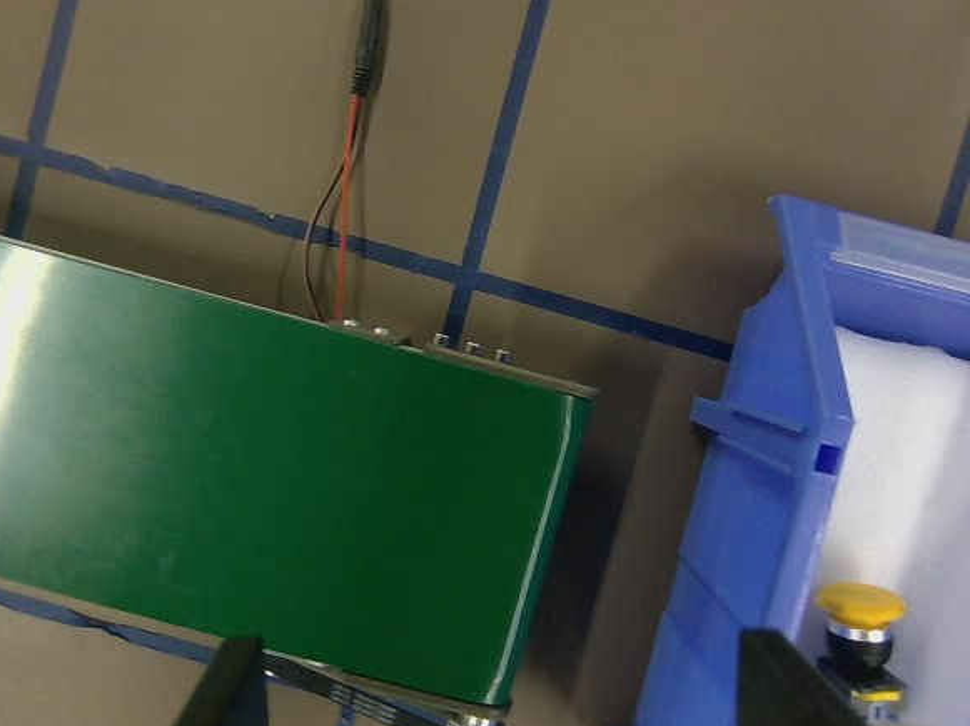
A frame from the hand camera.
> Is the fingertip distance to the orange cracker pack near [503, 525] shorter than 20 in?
can't see any orange cracker pack
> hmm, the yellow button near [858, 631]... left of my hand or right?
right
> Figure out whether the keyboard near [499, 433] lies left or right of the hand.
no keyboard visible
